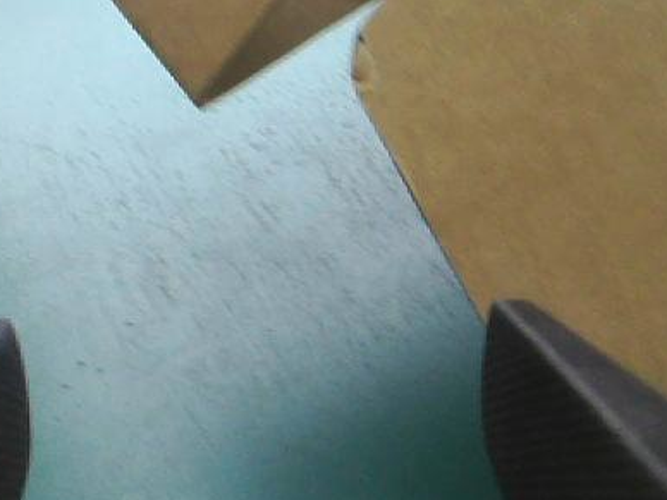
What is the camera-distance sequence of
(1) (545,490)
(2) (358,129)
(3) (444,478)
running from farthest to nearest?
(2) (358,129) > (3) (444,478) > (1) (545,490)

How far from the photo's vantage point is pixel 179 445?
1.222 ft

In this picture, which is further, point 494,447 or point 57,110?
point 57,110

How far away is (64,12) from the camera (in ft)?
2.22

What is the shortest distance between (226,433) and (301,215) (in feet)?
0.47

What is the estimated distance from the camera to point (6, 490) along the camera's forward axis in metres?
0.11

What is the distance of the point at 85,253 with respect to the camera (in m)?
0.46

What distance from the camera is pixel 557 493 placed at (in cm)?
10.3

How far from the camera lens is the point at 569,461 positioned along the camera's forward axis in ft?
0.32

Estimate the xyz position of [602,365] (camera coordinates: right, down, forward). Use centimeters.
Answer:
(3.0, 1.3, 10.3)

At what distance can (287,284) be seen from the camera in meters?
0.44

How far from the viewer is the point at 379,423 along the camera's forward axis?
37.9 cm

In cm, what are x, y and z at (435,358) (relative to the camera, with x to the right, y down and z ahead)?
(4.6, 4.8, 40.3)

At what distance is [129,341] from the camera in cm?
41.5

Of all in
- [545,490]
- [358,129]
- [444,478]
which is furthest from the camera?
[358,129]

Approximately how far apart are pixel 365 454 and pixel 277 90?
0.28 meters

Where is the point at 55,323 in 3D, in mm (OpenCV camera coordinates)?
(-140, 38, 426)

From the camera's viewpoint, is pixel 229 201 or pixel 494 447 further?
pixel 229 201

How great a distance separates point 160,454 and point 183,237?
0.14 m

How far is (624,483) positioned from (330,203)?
39.9 centimetres

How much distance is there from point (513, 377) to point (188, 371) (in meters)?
0.30

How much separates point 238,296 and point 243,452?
89 mm
